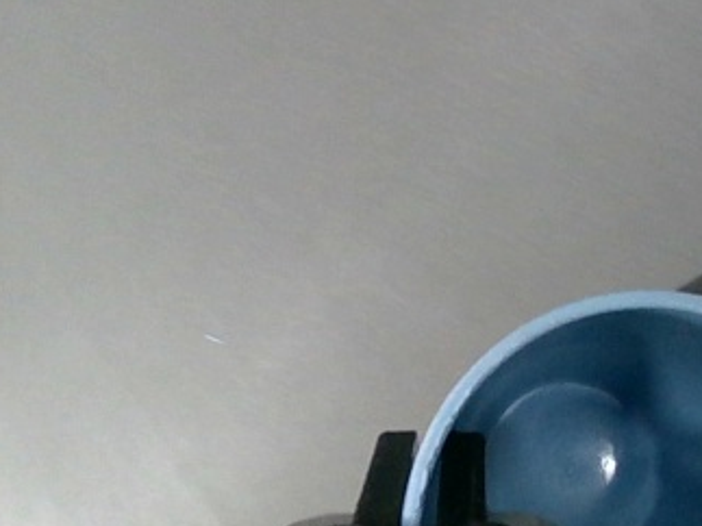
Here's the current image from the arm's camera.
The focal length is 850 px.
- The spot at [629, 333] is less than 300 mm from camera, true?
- Yes
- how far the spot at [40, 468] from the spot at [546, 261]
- 631 mm
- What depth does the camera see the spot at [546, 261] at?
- 227 mm
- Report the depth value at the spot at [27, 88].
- 443 mm
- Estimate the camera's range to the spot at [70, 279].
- 510 mm
